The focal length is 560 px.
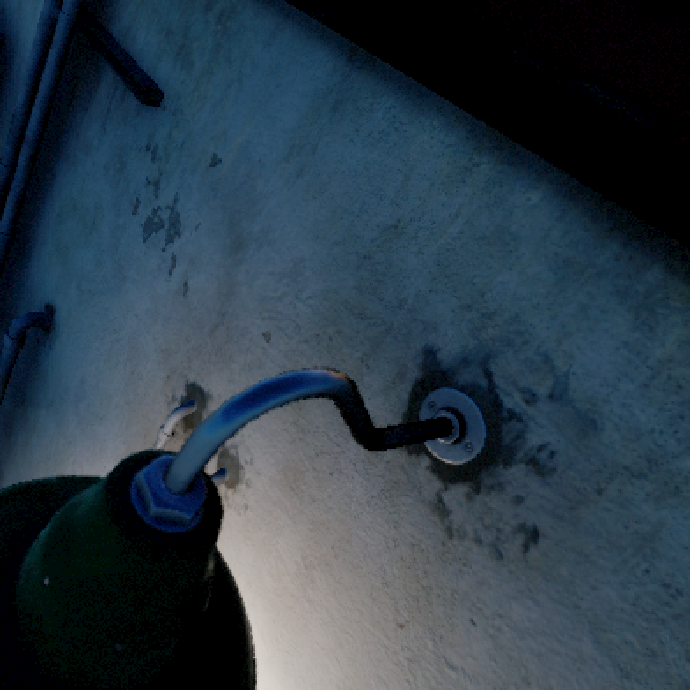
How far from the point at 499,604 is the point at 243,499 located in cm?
58

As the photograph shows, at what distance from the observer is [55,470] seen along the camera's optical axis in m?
1.96

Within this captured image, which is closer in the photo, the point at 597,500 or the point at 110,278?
the point at 597,500

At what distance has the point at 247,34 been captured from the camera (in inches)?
48.5

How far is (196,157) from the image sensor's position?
4.50ft

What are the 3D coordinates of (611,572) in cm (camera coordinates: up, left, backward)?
(-28, -32, -80)

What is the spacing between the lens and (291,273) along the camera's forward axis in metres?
1.15

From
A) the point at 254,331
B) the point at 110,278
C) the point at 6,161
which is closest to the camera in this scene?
the point at 254,331

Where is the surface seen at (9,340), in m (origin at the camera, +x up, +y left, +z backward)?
(0.01, 1.26, -1.95)

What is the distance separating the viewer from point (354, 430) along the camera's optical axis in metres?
0.69

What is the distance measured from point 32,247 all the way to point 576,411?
2136 millimetres

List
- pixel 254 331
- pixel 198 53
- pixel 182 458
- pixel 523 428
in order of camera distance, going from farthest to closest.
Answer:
pixel 198 53 > pixel 254 331 > pixel 523 428 > pixel 182 458

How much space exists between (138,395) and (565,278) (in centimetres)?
119

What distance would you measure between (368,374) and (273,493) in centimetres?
36

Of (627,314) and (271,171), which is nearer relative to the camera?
(627,314)

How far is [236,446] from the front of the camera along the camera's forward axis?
1.28 meters

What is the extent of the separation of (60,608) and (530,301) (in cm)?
69

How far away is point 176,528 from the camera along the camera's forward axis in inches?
21.0

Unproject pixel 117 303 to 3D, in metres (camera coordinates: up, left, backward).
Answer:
(0.13, 0.71, -1.66)

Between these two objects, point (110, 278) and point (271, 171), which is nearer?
point (271, 171)

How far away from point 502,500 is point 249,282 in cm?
67

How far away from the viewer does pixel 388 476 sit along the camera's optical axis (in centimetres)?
101

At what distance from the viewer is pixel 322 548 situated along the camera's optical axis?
1.11m
